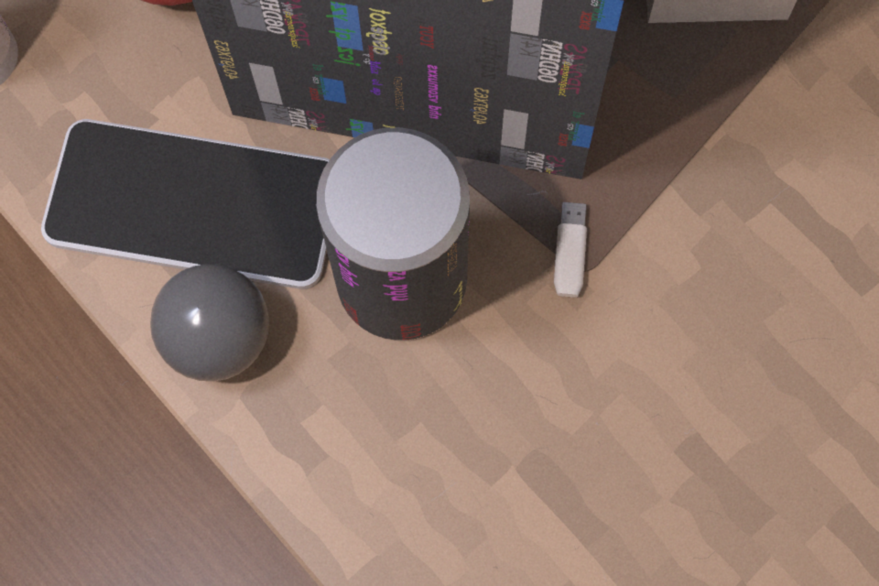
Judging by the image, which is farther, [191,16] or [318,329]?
[191,16]

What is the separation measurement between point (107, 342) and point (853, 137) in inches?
42.96

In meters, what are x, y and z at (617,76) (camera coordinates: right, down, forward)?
(0.094, -0.114, 0.773)

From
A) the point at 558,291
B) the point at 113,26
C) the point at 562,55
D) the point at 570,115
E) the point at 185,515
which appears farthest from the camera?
the point at 185,515

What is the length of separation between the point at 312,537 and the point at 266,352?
95 millimetres

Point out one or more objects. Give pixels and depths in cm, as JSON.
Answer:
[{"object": "phone", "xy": [187, 202], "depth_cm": 74.9}, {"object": "plug", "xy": [570, 250], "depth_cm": 73.8}]

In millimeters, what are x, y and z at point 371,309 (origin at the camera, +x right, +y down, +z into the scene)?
(-32, 7, 685)

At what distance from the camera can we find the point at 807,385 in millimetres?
727

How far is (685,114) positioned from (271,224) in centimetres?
22.2

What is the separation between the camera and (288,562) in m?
1.597

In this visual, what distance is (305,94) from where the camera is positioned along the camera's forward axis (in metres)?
0.723

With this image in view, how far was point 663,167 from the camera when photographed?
2.488 feet

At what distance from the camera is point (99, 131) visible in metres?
0.760

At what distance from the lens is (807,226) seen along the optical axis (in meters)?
0.751

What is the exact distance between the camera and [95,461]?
163.1cm

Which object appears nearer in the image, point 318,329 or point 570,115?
point 570,115

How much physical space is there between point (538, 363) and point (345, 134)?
0.156 m

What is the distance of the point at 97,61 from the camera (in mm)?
781
